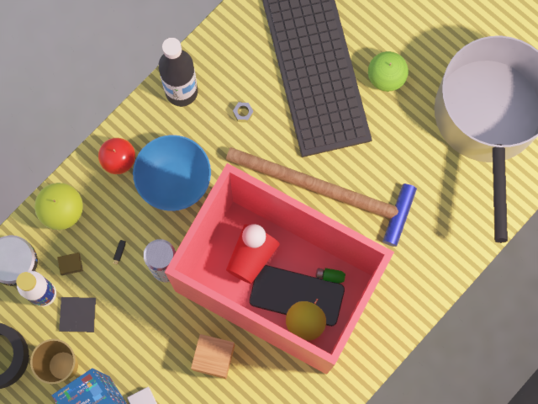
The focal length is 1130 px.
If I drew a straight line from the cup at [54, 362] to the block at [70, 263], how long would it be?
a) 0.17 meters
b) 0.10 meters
a) 0.17 meters
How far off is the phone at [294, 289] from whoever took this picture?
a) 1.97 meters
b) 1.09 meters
a) 1.97 meters
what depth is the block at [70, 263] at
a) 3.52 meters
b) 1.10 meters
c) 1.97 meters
c) 1.97 meters
